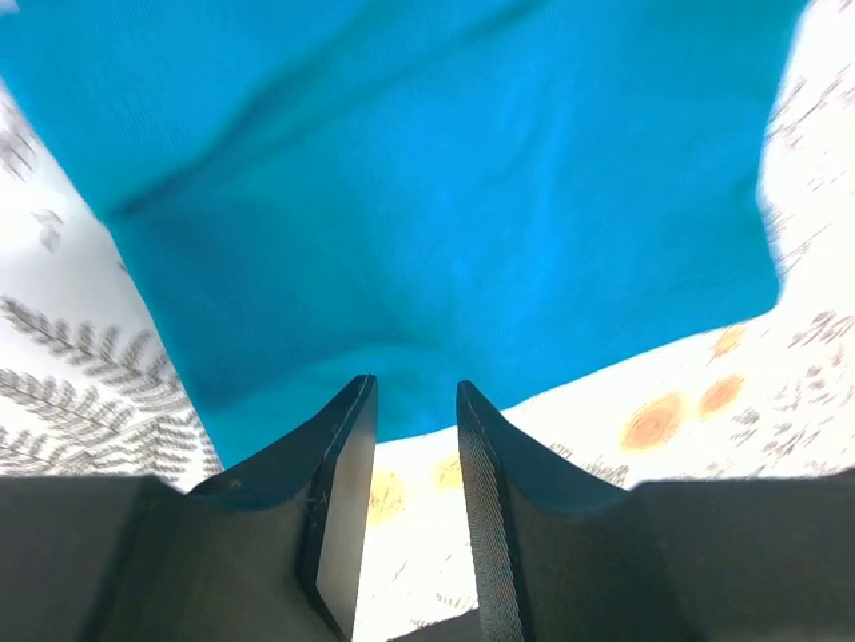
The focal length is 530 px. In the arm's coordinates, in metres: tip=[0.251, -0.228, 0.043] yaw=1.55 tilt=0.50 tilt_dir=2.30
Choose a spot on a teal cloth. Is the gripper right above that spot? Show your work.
Teal cloth: pixel (425, 194)
Going straight down, the gripper lands at: (379, 336)
Offset right in the image ≈ 0.016 m
Offset up in the image ≈ 0.046 m
Image right, in the arm's axes = (cos(yaw), sin(yaw)) = (cos(1.55), sin(1.55)) = (0.021, 1.000)
Image up, in the arm's axes = (-sin(yaw), cos(yaw)) = (-1.000, 0.021)
Move = offset right × image right + offset up × image up = 0.016 × (0.021, 1.000) + 0.046 × (-1.000, 0.021) = (-0.046, 0.017) m
Goal = tip + move = (0.251, -0.228) + (-0.046, 0.017) = (0.205, -0.211) m
Distance to move = √((-0.046)² + 0.017²) = 0.049 m
Lined up (within 0.02 m)? 0.049 ≥ 0.02, so no
